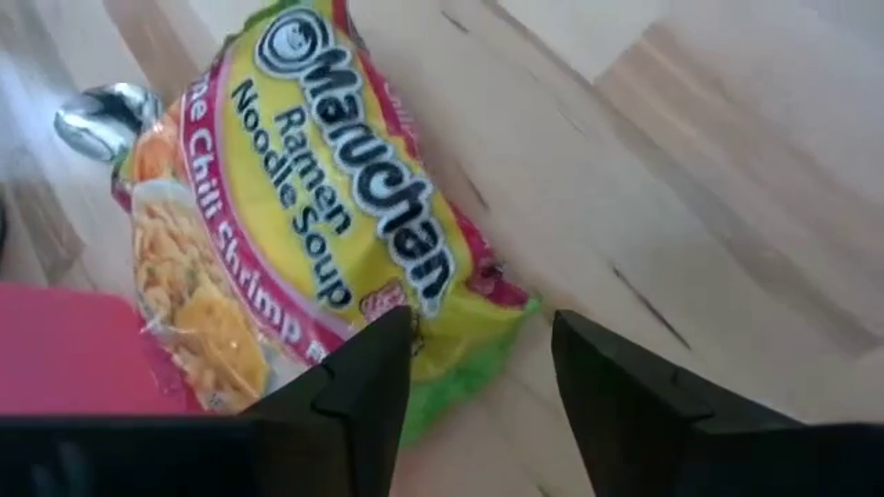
In the tool frame, the yellow noodle packet at (299, 236) is offset from the fingertips by 48 millimeters left, 17 millimeters up and 16 millimeters forward.
In the camera picture, the vertical way to aim at the pink tray at (83, 351) is down.
The side offset from the fingertips to the pink tray at (83, 351) works out to 153 millimeters left.
Looking down the gripper's axis, the fingertips are behind the pink tray at (83, 351) by 55 millimeters.
